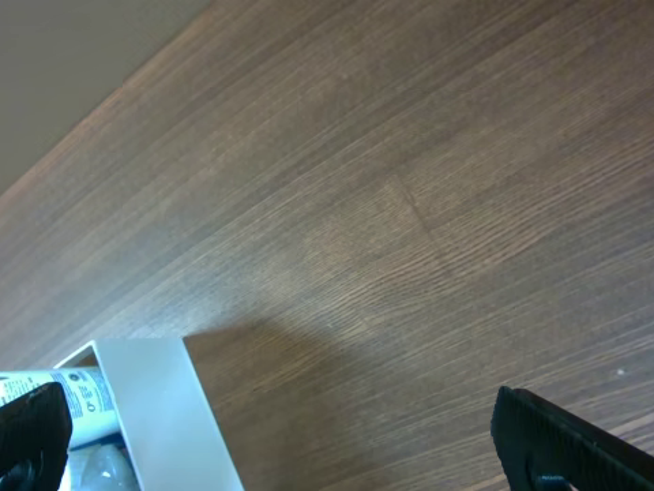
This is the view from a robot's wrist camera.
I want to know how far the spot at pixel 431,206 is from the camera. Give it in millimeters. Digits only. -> 348
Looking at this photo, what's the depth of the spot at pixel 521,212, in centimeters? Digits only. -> 32.6
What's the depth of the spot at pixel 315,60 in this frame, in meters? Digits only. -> 0.407
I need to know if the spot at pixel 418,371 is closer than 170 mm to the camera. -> Nope.
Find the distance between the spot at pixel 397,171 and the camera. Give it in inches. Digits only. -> 14.3
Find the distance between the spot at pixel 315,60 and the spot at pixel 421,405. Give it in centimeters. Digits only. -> 30.8
